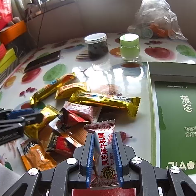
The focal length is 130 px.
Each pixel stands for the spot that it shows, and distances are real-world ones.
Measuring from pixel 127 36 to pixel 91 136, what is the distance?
0.295m

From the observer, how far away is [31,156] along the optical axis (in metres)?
0.178

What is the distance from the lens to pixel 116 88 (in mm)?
259

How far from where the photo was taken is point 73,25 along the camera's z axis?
57.2 cm

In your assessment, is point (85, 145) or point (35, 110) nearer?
point (85, 145)

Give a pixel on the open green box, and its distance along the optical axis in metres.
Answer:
(190, 107), 0.181 metres

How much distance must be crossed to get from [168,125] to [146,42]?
343 mm

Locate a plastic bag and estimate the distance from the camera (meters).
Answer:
[155, 17], 0.350 meters

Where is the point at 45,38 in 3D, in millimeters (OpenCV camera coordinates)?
(-300, -346, 623)

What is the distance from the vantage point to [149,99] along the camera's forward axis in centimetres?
22.1

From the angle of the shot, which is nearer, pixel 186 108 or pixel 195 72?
pixel 186 108

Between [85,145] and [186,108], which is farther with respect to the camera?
[186,108]

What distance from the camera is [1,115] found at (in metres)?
0.176

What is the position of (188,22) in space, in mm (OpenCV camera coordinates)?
(435, -376, 411)

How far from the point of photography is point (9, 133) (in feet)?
0.399

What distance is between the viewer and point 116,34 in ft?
1.669

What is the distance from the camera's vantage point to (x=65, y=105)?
235 millimetres

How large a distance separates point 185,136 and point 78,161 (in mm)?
164

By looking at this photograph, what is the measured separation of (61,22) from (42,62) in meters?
0.298

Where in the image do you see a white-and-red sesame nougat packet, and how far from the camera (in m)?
(104, 154), 0.104 m
